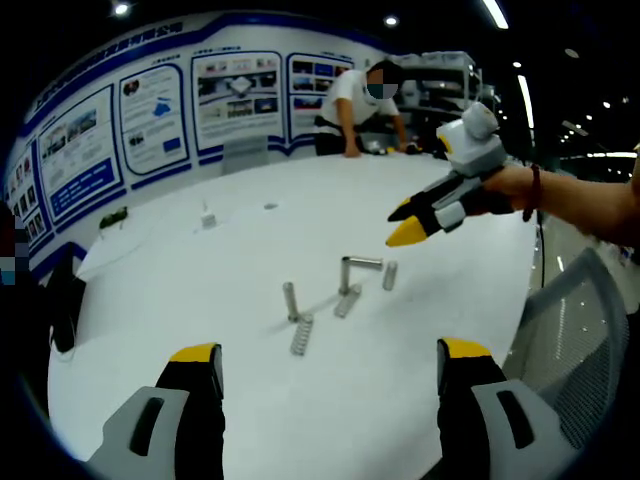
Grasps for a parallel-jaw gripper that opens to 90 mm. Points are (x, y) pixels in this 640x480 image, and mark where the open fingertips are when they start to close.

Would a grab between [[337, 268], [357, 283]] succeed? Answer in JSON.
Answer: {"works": true}

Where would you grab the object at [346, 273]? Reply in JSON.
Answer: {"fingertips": [[337, 270], [353, 283]]}

